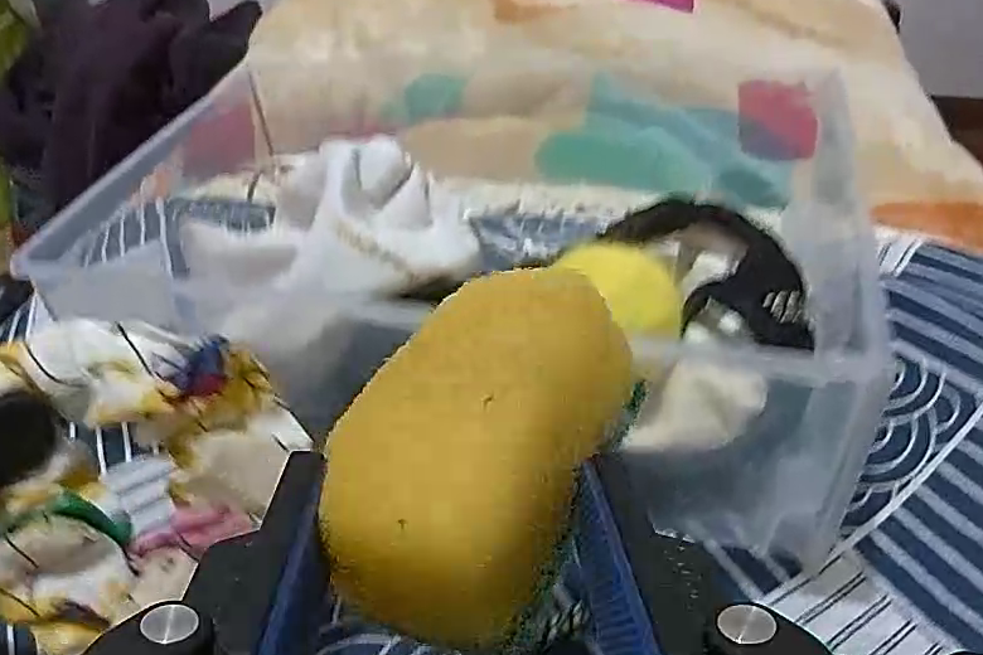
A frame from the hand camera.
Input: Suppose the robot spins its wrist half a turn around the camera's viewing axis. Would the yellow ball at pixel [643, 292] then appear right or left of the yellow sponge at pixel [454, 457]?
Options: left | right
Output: left
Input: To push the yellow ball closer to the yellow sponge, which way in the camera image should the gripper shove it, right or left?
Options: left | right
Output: left
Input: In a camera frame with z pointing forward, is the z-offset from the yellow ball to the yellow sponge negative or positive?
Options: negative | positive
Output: negative
